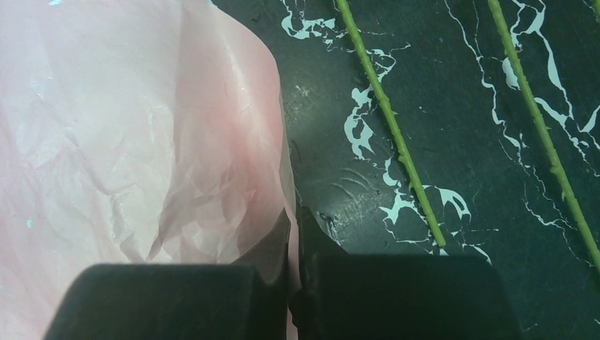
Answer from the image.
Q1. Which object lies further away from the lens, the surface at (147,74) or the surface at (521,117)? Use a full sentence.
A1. Checking the surface at (147,74) against the surface at (521,117), the farther from the camera turns out to be the surface at (521,117).

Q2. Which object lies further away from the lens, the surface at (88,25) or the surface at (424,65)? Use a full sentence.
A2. Checking the surface at (88,25) against the surface at (424,65), the farther from the camera turns out to be the surface at (424,65).

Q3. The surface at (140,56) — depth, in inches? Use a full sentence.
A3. Looking through the camera, the surface at (140,56) is about 6 inches away.

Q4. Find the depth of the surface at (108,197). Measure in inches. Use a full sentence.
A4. The surface at (108,197) sits 7 inches from the camera.

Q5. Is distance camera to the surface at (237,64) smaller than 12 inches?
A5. Yes.

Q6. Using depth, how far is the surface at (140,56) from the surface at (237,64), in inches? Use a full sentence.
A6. The distance of the surface at (140,56) from the surface at (237,64) is about 2 inches.

